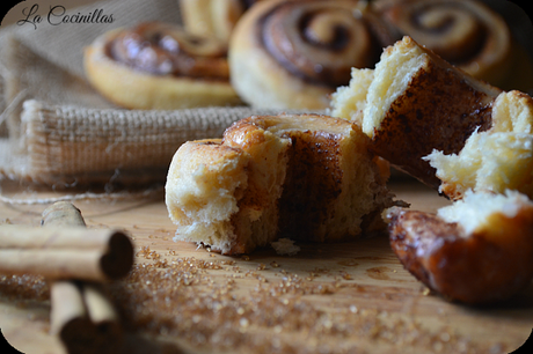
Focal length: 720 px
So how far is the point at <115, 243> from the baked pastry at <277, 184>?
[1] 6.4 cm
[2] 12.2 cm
1
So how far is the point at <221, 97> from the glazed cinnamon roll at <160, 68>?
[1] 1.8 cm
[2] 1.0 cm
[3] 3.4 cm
3
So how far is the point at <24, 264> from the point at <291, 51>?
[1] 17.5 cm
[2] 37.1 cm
1
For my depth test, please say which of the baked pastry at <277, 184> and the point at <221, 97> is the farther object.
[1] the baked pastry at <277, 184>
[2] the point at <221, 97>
2
